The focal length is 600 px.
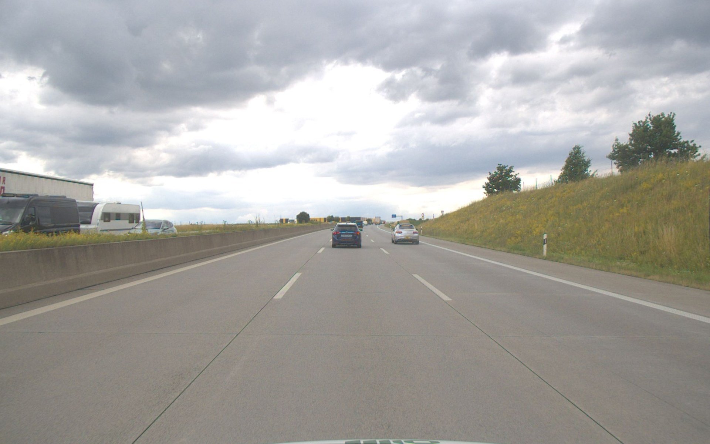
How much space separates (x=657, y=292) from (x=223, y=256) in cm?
1737

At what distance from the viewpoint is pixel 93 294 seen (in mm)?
12265

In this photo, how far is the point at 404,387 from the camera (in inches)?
220

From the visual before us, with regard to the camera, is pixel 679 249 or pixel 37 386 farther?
pixel 679 249

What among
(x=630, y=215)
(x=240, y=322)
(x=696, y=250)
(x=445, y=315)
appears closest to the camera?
(x=240, y=322)

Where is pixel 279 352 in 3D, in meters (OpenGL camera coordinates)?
(-0.96, -1.50, -7.05)

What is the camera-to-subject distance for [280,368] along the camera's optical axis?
6274 millimetres

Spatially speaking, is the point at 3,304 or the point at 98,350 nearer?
the point at 98,350

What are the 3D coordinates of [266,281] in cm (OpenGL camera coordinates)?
(-246, -155, -1546)

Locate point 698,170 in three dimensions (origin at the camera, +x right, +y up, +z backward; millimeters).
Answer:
(19467, 2621, -34446)

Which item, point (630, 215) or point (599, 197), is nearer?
point (630, 215)

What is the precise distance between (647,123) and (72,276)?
54.6m

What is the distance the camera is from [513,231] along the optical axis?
46.5 m

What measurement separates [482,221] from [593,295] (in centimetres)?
5251

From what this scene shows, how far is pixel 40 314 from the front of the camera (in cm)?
970

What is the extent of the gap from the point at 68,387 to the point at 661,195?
3352cm

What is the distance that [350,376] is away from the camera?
6.06 metres

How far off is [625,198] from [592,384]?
3437 centimetres

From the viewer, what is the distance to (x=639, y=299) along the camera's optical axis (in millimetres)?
12367

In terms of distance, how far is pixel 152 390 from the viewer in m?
5.41

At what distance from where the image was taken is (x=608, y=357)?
6896 mm

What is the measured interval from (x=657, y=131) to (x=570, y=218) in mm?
19969

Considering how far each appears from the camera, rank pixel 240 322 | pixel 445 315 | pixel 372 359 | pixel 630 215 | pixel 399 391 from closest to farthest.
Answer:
pixel 399 391 → pixel 372 359 → pixel 240 322 → pixel 445 315 → pixel 630 215
